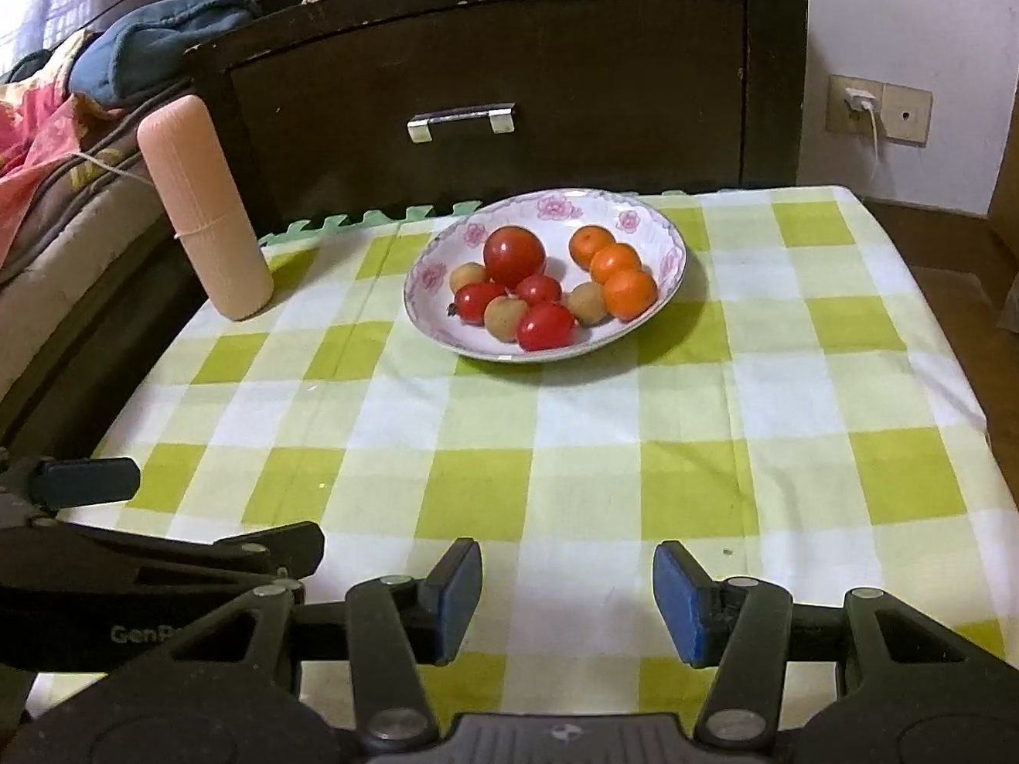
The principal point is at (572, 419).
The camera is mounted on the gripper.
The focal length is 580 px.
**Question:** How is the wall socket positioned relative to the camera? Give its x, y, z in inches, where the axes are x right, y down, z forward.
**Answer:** [20.5, -18.8, 26.4]

